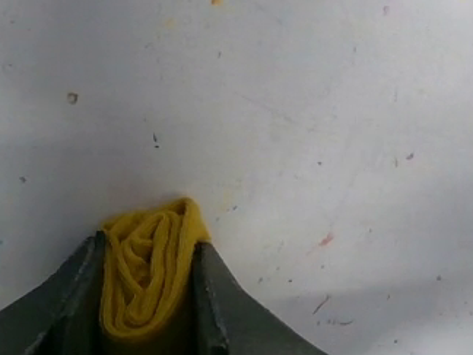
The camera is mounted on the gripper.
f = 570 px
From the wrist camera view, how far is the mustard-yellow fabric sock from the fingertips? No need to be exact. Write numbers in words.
twenty-five millimetres

